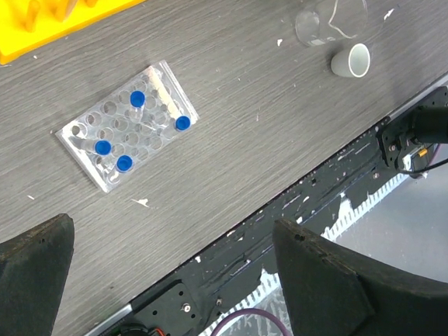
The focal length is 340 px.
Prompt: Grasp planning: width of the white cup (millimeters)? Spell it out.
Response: Fifty-two millimetres.

